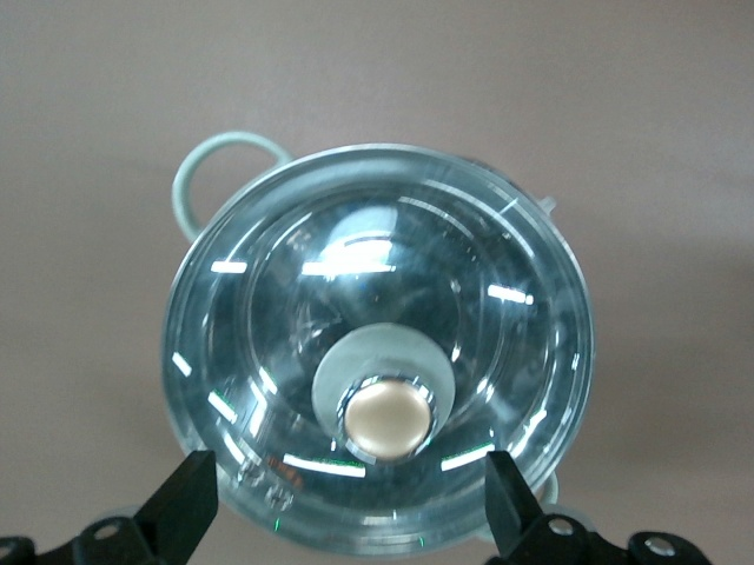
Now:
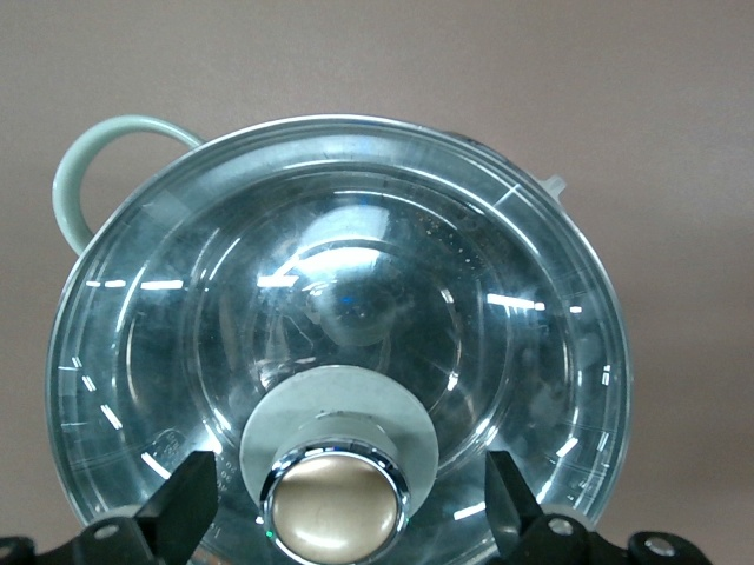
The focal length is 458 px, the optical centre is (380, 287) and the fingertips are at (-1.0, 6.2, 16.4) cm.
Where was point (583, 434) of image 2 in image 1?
[552, 408]
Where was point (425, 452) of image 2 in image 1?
[445, 394]
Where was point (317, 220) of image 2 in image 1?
[355, 219]
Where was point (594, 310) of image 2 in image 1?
[571, 304]
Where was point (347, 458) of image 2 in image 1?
[396, 385]
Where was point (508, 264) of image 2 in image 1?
[506, 262]
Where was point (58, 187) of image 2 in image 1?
[176, 187]
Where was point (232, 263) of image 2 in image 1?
[288, 248]
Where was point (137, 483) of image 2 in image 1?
[212, 411]
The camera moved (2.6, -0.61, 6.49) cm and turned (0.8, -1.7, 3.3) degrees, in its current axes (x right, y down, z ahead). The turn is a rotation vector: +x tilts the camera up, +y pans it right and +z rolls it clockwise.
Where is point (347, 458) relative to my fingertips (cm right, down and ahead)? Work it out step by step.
Same point in image 1: (396, 385)
Lens distortion: small
With the camera's turn undone = (396, 385) rotated by (-0.8, 1.7, -3.3) degrees = (416, 390)
Disparity in x = 416 − 347 = 69 px
Pixels from centre = 416 − 380 = 36 px
Depth = (focal length × move right − pixels from centre × move ahead) / disparity = (458 × 2.6 − 36 × 6.49) / 69 = (1190.8 − 233.64) / 69 = 957.16 / 69 = 13.9 cm
Right of the camera = (x − centre x) × depth / focal length = (347 − 380) × 13.9 / 458 = -1.0 cm
Down from the camera = (y − centre y) × depth / focal length = (458 − 287) × 13.9 / 458 = 5.2 cm
From the fingertips = (right, down, depth) − fingertips = (-1.0, 5.2, 13.9) − (-1.0, 6.2, 16.4) = (0.0, -1.0, -2.5) cm
Between the fingers? maybe
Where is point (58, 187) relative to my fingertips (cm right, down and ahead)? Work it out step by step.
Same point in image 1: (176, 187)
Lens distortion: small
With the camera's turn undone = (176, 187) rotated by (-0.8, 1.7, -3.3) degrees = (187, 206)
Disparity in x = 187 − 58 = 129 px
Pixels from centre = 187 − 380 = -193 px
Depth = (focal length × move right − pixels from centre × move ahead) / disparity = (458 × 2.6 − (-193) × 6.49) / 129 = (1190.8 − (-1252.57)) / 129 = 2443.37 / 129 = 18.9 cm
Right of the camera ≈ -13.5 cm
Down from the camera ≈ -4.2 cm
From the fingertips = (right, down, depth) − fingertips = (-13.5, -4.2, 18.9) − (-1.0, 6.2, 16.4) = (-12.5, -10.4, 2.5) cm
Between the fingers? no
